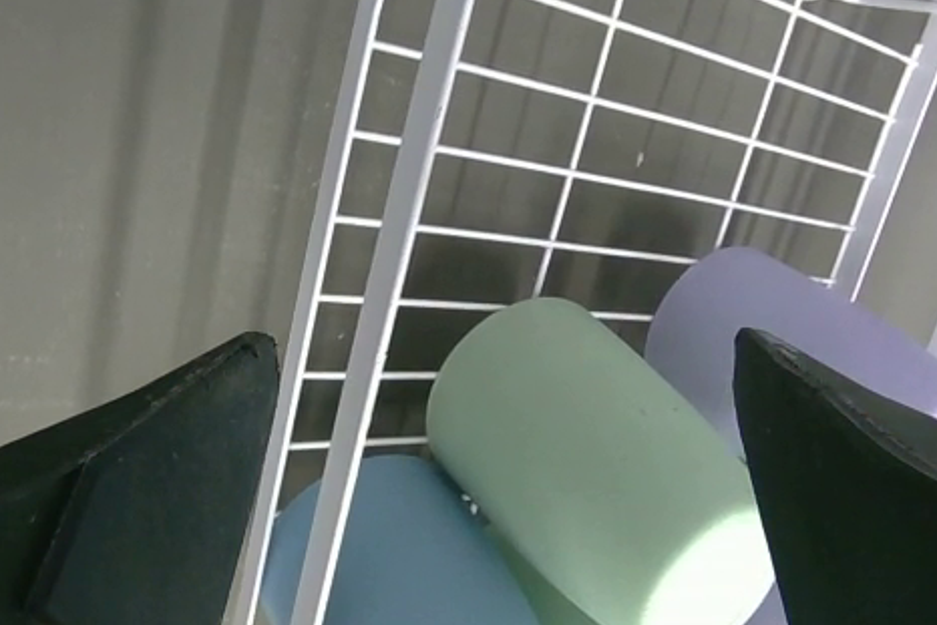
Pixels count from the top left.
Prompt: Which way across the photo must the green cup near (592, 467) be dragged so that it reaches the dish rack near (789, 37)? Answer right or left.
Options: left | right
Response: right

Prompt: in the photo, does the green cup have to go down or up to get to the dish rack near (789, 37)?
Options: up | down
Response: up

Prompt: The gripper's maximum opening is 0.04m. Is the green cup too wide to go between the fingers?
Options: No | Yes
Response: Yes

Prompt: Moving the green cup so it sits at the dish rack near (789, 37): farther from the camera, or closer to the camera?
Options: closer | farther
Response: farther

